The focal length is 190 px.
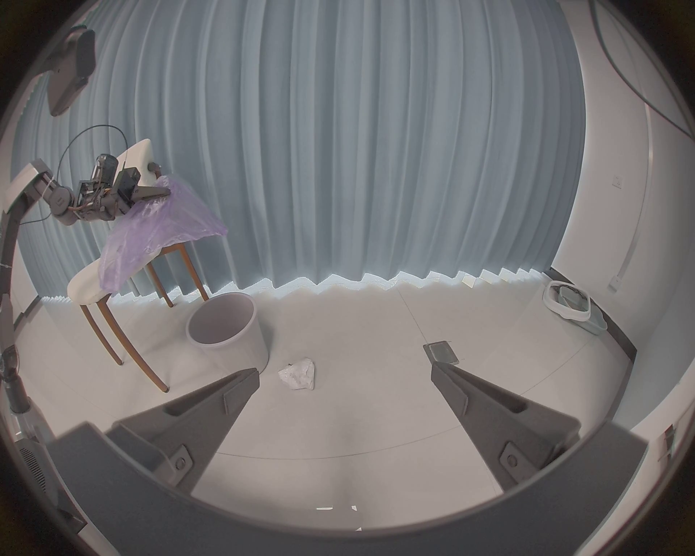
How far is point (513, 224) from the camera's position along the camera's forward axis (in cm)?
84.8

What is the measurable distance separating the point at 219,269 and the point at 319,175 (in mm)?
700

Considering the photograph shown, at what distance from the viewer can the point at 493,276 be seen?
1094mm

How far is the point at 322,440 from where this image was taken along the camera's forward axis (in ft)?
1.358

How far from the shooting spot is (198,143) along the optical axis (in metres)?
0.568

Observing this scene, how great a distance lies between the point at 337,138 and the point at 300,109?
190 mm

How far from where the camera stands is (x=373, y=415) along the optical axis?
47.7 cm

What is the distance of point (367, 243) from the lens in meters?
0.898

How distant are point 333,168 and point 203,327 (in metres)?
0.782

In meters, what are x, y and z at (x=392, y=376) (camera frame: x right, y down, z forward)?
(0.159, 0.330, 0.585)

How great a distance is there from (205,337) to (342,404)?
1.613 ft

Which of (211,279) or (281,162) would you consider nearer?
(281,162)

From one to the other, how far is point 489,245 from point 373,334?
0.847 m

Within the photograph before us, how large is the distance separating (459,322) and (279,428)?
2.718ft

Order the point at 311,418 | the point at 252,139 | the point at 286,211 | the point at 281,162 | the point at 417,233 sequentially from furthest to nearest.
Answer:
1. the point at 417,233
2. the point at 286,211
3. the point at 281,162
4. the point at 252,139
5. the point at 311,418

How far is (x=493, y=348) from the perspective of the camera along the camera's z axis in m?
0.638

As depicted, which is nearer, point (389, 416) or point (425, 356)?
point (389, 416)

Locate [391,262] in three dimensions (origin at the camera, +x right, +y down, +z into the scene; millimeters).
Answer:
(236, -84, 954)

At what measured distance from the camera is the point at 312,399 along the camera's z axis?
517 millimetres

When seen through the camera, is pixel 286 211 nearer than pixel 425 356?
No

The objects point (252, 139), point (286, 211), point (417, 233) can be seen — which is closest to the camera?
point (252, 139)

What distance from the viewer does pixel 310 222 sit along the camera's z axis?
2.625 feet

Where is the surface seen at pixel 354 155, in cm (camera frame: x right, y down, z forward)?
(3.3, -50.0, 67.3)
